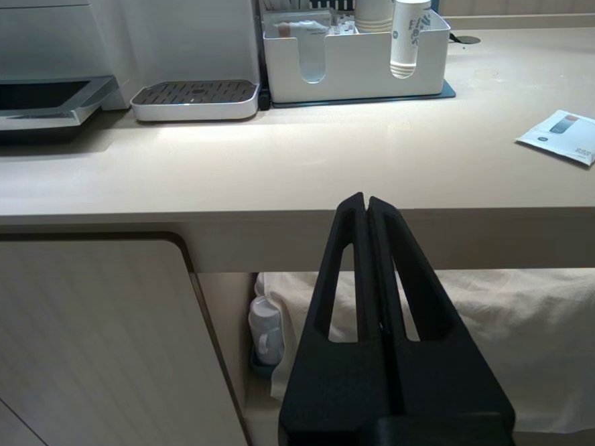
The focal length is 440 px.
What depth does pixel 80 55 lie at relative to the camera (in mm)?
664

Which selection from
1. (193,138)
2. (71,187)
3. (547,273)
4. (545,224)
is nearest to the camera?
(545,224)

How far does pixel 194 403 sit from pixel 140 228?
1.276 feet

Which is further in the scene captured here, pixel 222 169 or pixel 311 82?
pixel 311 82

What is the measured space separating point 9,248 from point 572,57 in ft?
3.169

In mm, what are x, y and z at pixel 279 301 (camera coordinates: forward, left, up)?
(795, 30, -141)

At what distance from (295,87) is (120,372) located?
0.523 metres

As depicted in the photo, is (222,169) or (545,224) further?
(222,169)

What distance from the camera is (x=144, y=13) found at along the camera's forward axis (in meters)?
0.669

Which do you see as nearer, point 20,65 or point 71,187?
point 71,187

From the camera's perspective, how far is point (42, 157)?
62.2 cm

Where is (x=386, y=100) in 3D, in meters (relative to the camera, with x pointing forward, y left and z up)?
(0.695, -0.142, 0.195)

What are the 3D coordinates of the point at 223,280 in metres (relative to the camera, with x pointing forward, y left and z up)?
(0.688, 0.113, -0.090)

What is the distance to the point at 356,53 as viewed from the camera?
2.141 feet

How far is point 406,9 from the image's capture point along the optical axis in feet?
2.058

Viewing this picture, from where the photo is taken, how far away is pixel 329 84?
67.9cm

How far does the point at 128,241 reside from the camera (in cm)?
51.7

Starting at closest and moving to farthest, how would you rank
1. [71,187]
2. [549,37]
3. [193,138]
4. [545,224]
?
1. [545,224]
2. [71,187]
3. [193,138]
4. [549,37]

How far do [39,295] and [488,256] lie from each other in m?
0.572

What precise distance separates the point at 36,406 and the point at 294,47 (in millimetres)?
763

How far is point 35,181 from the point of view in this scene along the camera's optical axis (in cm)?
57.2

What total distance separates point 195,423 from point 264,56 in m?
0.652

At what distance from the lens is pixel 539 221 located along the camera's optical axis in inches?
18.40
